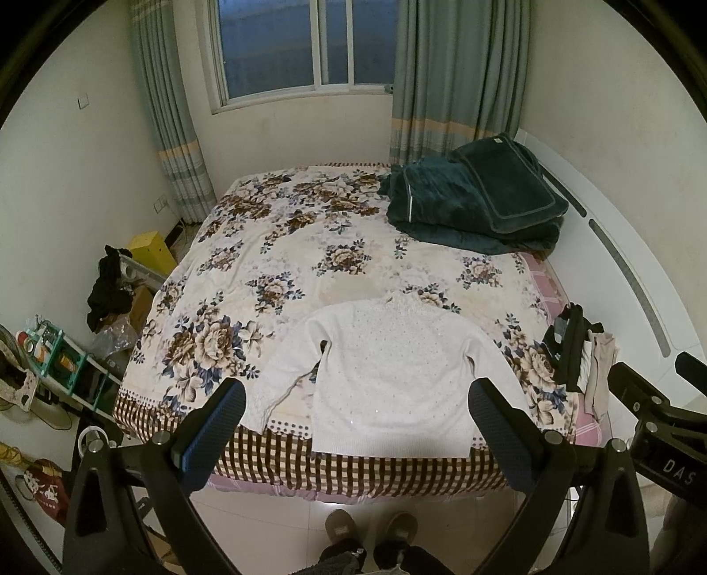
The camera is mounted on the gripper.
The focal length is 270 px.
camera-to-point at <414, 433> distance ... 0.7 m.
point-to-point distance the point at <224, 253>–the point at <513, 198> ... 1.5 m.
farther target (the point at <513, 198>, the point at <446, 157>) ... The point at <446, 157>.
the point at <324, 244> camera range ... 1.2 m.
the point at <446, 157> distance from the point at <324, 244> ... 1.0 m.
